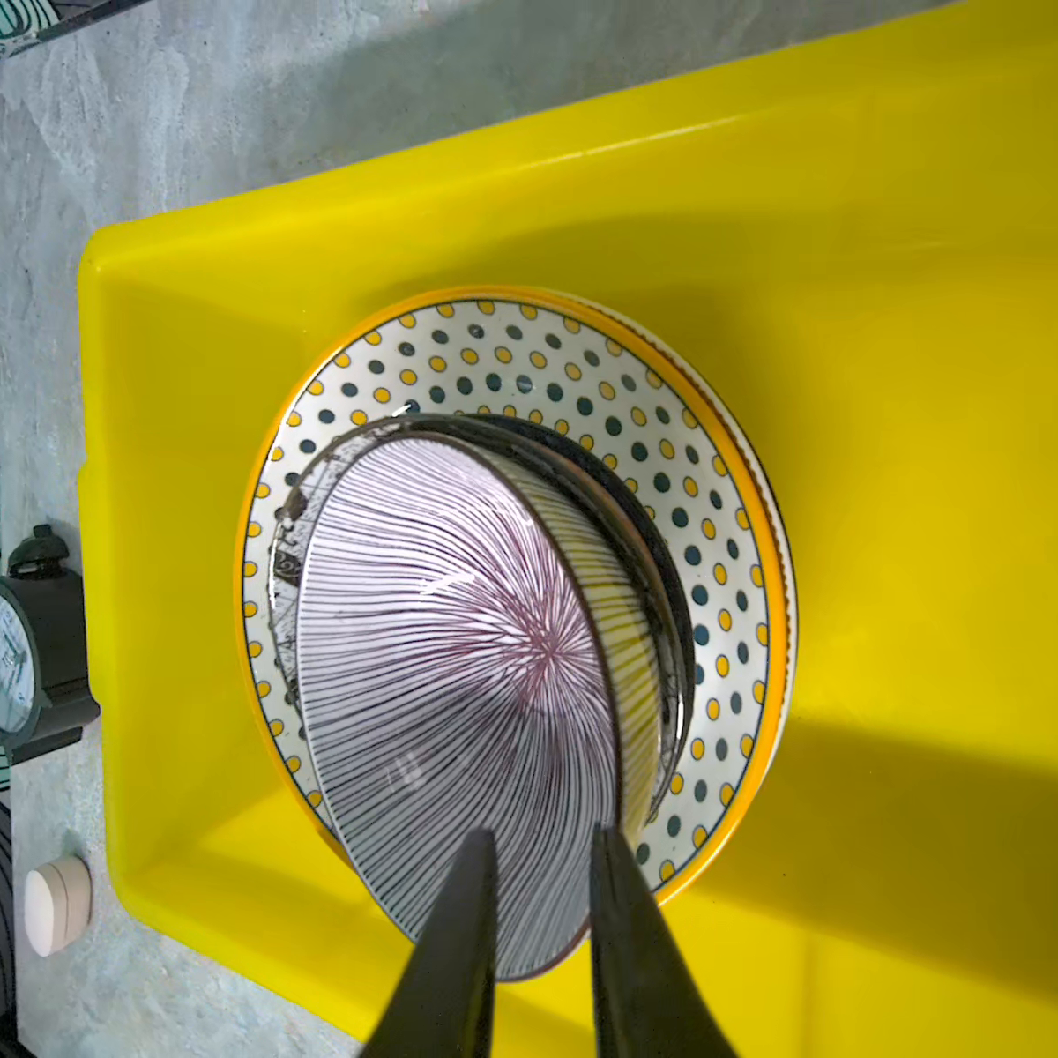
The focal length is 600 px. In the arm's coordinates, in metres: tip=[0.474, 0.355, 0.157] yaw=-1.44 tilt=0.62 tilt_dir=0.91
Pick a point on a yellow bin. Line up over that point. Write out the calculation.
Yellow bin: at (989, 233)
Going straight down, the gripper lands at: (687, 672)
Error right in the picture ~ 0.081 m
Error up in the picture ~ 0.123 m
Picture right, in the arm's axes = (cos(yaw), sin(yaw)) = (cos(-1.44), sin(-1.44)) = (0.130, -0.991)
Picture up, in the arm's axes = (-sin(yaw), cos(yaw)) = (0.991, 0.130)
Move = error right * picture right + error up * picture up = 0.081 * (0.130, -0.991) + 0.123 * (0.991, 0.130) = (0.132, -0.064) m
New position = tip + move = (0.474, 0.355) + (0.132, -0.064) = (0.606, 0.291) m
Distance to move = sqrt(0.132**2 + (-0.064)**2) = 0.147 m
Lined up before moving (within 0.02 m)? 0.147 >= 0.02, so no
